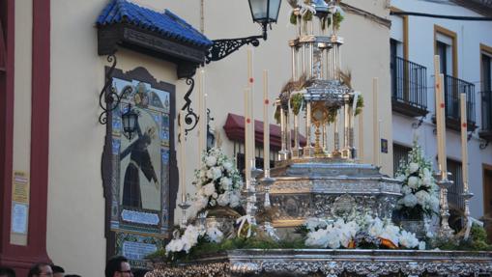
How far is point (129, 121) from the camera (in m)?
15.602
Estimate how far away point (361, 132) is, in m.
10.445
